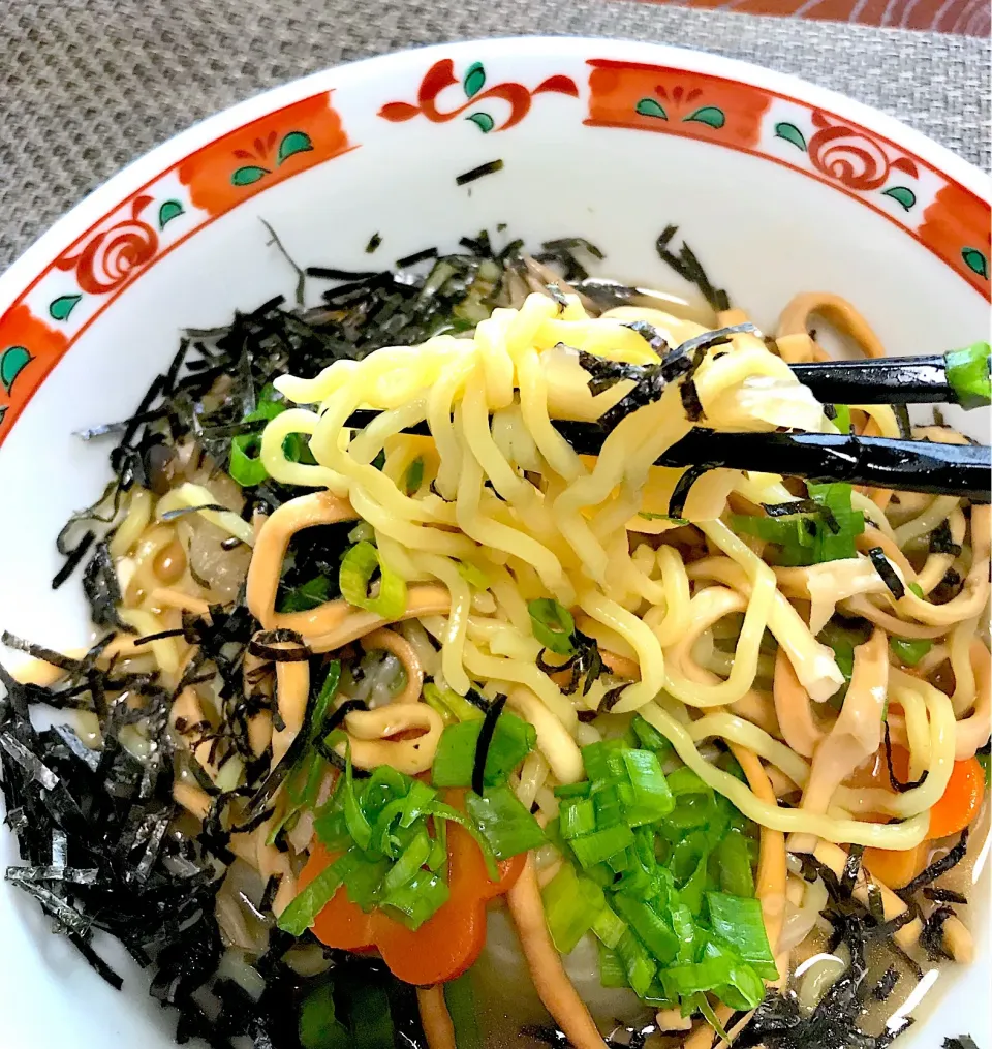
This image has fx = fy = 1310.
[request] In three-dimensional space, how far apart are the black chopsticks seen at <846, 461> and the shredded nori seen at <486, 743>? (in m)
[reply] 0.068 m
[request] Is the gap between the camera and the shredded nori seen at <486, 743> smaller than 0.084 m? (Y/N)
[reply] N
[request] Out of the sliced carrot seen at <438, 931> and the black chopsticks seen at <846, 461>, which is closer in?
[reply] The black chopsticks
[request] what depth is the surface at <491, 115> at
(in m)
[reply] 0.226 m
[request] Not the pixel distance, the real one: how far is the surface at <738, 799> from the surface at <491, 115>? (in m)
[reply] 0.122 m
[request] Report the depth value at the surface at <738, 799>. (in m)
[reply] 0.201 m
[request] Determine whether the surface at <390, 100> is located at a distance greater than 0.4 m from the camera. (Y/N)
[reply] N
